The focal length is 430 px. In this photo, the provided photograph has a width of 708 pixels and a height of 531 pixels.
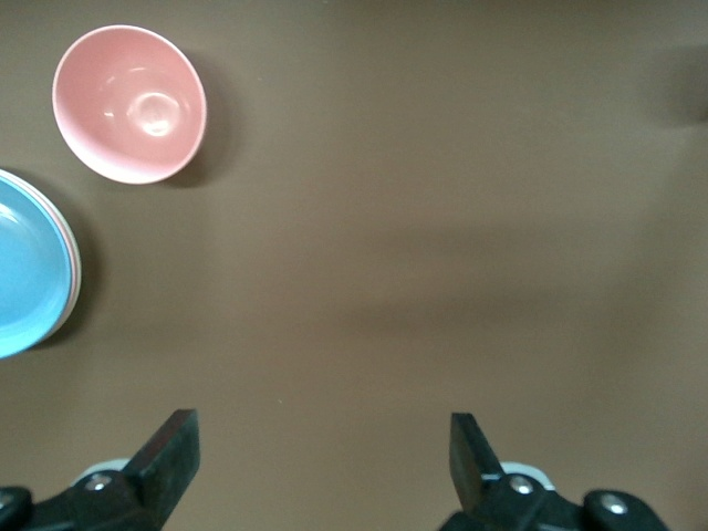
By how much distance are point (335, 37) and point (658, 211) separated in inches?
15.79

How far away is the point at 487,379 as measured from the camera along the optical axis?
1.675 feet

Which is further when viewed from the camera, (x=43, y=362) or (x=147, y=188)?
(x=43, y=362)

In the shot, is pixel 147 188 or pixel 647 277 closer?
pixel 147 188

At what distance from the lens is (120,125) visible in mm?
425

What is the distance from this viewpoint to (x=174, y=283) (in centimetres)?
47.5

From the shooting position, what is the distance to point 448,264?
1.569ft

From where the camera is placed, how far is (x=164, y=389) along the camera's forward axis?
501 millimetres

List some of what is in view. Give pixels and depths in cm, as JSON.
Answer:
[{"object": "blue plate", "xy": [23, 278], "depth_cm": 45.7}, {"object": "pink bowl", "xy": [129, 102], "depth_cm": 42.1}]

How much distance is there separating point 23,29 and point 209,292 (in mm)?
313

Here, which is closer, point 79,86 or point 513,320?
point 79,86

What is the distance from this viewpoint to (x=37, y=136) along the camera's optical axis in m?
0.438

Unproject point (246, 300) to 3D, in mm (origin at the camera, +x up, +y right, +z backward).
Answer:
(-37, -124, -481)

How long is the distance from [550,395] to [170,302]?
46.2cm

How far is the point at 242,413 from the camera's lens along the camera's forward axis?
1.674ft

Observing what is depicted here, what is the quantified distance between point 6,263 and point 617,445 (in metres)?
0.747

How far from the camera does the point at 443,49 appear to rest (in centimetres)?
43.4

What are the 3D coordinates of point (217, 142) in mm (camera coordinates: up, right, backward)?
(131, -146, -446)
